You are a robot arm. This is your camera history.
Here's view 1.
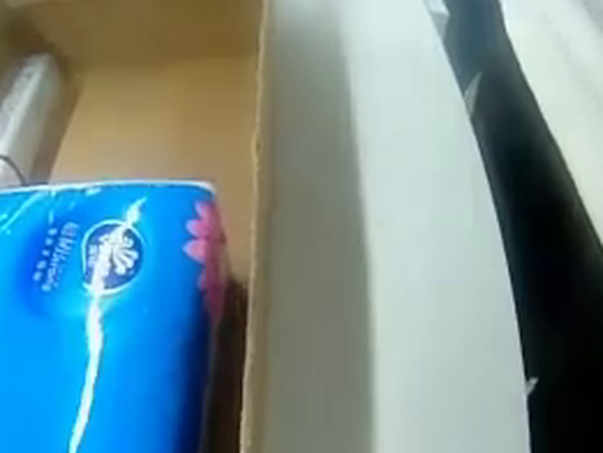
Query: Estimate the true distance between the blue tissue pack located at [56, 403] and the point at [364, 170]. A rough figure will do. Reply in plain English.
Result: Around 0.16 meters, point to point.
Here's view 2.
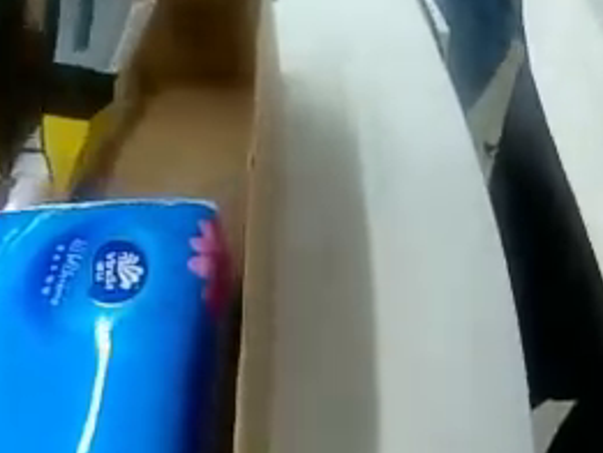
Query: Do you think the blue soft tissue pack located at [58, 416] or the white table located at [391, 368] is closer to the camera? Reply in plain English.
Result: Closer: the blue soft tissue pack
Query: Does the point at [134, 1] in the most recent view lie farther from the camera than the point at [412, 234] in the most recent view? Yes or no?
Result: no
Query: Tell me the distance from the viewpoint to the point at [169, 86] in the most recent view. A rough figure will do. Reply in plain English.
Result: Maybe 0.26 meters.
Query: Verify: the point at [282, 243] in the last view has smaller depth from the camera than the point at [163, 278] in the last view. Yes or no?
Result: no
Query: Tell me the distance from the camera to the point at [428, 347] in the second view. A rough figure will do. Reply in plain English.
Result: The camera is 0.18 meters from the point at [428, 347] in the second view.
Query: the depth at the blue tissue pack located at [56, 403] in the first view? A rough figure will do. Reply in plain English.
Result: 0.10 meters or so.
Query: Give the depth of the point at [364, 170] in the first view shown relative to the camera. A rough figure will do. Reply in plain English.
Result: The camera is 0.22 meters from the point at [364, 170] in the first view shown.
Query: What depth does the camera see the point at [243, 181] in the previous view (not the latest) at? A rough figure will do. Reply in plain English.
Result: Its depth is about 0.21 meters.
